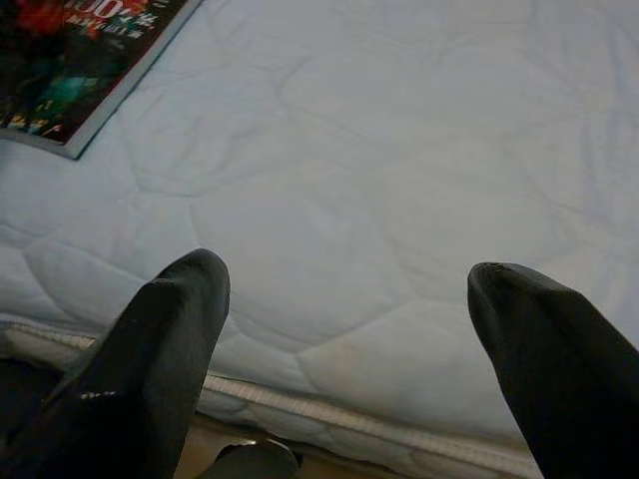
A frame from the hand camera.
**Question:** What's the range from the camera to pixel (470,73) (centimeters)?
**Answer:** 32.3

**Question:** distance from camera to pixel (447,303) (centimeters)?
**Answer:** 24.3

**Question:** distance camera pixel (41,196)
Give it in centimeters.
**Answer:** 26.2

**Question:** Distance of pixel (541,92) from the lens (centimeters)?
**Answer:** 31.7

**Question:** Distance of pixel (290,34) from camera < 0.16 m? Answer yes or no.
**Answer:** no

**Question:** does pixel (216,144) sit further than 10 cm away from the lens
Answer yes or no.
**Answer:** yes

